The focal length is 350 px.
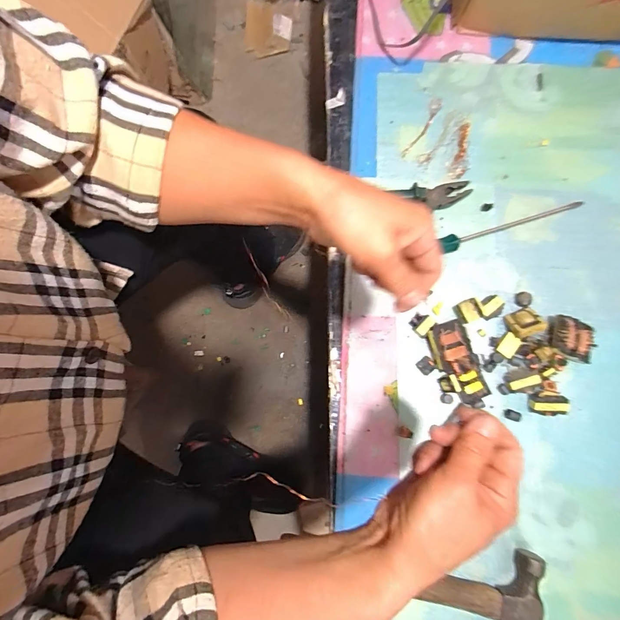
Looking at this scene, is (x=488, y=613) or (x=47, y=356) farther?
(x=488, y=613)

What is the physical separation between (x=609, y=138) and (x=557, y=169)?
0.099 meters

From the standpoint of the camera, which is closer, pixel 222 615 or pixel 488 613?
pixel 222 615

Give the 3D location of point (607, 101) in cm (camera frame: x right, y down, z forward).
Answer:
(45.8, -32.1, 53.1)

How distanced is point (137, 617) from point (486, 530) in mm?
222

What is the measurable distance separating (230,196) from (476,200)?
0.390 meters

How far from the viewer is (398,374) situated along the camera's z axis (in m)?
0.459

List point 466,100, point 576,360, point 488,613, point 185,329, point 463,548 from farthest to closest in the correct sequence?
point 185,329 → point 466,100 → point 576,360 → point 488,613 → point 463,548

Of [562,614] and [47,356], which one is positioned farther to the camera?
[562,614]

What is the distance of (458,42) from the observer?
1.798 feet

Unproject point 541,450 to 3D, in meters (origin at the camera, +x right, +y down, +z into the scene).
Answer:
(0.294, 0.178, 0.438)

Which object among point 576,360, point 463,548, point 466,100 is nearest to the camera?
point 463,548

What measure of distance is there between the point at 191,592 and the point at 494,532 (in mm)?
199

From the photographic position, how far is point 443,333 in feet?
1.455

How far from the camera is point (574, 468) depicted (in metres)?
0.437

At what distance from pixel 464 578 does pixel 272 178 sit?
48.9 cm

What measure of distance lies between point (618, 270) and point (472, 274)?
207 millimetres

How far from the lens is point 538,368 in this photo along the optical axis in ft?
1.467

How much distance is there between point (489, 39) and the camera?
544mm

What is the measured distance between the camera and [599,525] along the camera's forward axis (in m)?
0.427

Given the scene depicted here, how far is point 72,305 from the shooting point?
0.821ft

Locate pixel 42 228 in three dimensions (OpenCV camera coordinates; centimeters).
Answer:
(-17.7, -5.4, 22.9)

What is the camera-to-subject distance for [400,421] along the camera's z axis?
44.3 cm
